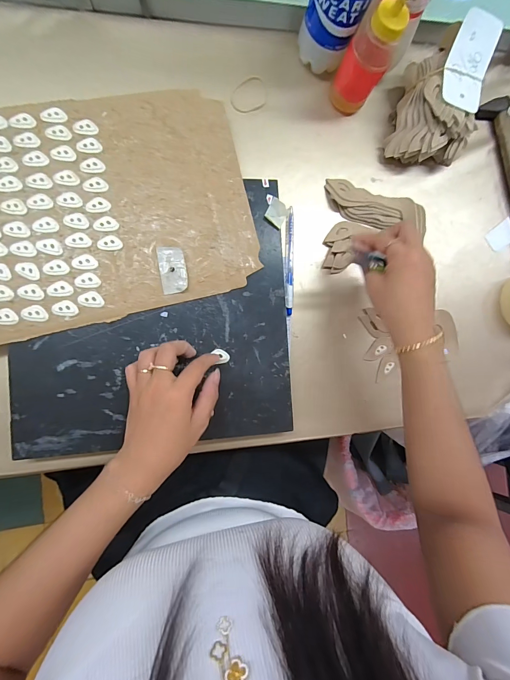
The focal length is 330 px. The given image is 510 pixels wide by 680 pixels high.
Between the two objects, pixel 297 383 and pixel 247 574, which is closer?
pixel 247 574

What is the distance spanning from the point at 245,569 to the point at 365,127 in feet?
1.711

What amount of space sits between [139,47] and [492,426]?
681 mm

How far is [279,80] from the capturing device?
1.378 feet

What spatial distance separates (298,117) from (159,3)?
0.205 meters

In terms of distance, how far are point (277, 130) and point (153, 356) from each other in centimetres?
32.7

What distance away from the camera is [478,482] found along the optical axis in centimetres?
32.5

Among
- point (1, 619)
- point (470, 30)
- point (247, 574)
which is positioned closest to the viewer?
point (247, 574)

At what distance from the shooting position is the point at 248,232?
0.381 m

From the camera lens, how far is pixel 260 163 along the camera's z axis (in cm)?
41.1

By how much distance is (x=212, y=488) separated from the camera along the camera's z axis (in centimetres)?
39.7

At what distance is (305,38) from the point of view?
398 mm

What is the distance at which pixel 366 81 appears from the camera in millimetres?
389

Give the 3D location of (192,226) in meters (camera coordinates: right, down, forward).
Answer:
(-0.071, -0.129, 0.370)

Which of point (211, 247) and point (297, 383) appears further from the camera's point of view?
point (297, 383)

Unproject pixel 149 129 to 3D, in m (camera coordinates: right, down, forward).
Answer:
(-0.118, -0.236, 0.366)

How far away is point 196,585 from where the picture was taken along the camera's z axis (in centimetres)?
21.6

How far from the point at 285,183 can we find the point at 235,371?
0.814ft

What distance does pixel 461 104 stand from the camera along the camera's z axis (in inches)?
15.22

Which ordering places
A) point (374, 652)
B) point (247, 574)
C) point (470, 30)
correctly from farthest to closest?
point (470, 30) → point (247, 574) → point (374, 652)

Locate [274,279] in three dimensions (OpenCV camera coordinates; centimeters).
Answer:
(2.4, -7.2, 39.0)

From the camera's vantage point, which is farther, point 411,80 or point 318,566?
point 411,80

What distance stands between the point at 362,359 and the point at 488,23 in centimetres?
41.2
